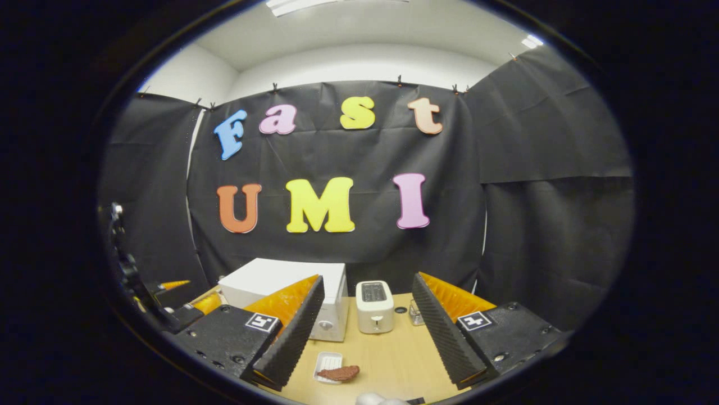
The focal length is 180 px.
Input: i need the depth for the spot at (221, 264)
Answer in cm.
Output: 80.5 cm, roughly.
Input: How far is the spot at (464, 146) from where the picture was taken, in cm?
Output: Depth: 83.5 cm.
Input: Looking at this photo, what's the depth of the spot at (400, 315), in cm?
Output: That's 59.9 cm.
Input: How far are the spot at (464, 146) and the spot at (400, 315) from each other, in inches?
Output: roughly 39.7 in
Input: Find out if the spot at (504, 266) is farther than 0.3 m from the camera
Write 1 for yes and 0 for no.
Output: 1
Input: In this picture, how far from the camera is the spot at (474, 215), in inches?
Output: Estimated at 33.3 in.
